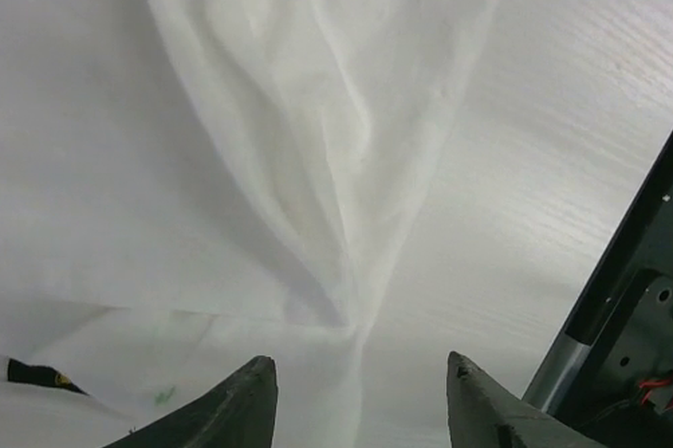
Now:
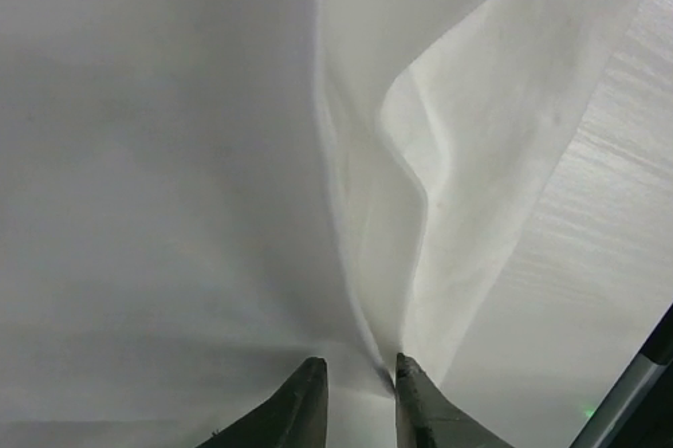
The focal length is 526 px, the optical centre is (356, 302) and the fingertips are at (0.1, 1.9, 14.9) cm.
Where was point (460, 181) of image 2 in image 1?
[378, 140]
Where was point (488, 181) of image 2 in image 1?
[399, 140]
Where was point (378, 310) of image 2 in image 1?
[311, 250]
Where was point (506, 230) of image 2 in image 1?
[416, 179]
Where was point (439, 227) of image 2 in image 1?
[363, 178]
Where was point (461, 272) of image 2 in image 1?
[384, 215]
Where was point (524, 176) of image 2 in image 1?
[426, 135]
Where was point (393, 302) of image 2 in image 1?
[326, 244]
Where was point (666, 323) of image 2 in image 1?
[586, 304]
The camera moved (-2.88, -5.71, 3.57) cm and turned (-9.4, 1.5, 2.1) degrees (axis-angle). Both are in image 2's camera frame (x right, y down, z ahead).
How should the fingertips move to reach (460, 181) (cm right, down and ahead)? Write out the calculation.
Same point in image 1: (378, 140)
Lens distortion: small
With the camera's turn undone = (378, 140) rotated by (9.4, -1.5, -2.1) degrees = (357, 39)
Parallax in y = 39 - 181 = -142 px
Pixels from centre = 39 - 302 = -263 px
Depth = (focal length * move down - pixels from centre * move ahead) / parallax = (526 * (-5.71) - (-263) * 3.57) / (-142) = (-3003.46 - (-938.91)) / (-142) = -2064.55 / (-142) = 14.5 cm
Right of the camera = (x - centre x) * depth / focal length = (460 - 356) * 14.5 / 526 = 2.9 cm
Down from the camera = (y - centre y) * depth / focal length = (181 - 302) * 14.5 / 526 = -3.3 cm
From the fingertips = (right, down, depth) - fingertips = (2.9, -3.3, 14.5) - (0.1, 1.9, 14.9) = (2.8, -5.2, -0.4) cm
Would closing now pinch that exact spot? no
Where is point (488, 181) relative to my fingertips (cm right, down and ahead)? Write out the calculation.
Same point in image 1: (399, 140)
Lens distortion: small
With the camera's turn undone = (399, 140) rotated by (9.4, -1.5, -2.1) degrees = (380, 39)
Parallax in y = 39 - 181 = -142 px
Pixels from centre = 39 - 302 = -263 px
Depth = (focal length * move down - pixels from centre * move ahead) / parallax = (526 * (-5.71) - (-263) * 3.57) / (-142) = (-3003.46 - (-938.91)) / (-142) = -2064.55 / (-142) = 14.5 cm
Right of the camera = (x - centre x) * depth / focal length = (488 - 356) * 14.5 / 526 = 3.6 cm
Down from the camera = (y - centre y) * depth / focal length = (181 - 302) * 14.5 / 526 = -3.3 cm
From the fingertips = (right, down, depth) - fingertips = (3.6, -3.3, 14.5) - (0.1, 1.9, 14.9) = (3.5, -5.2, -0.4) cm
Would closing now pinch that exact spot? no
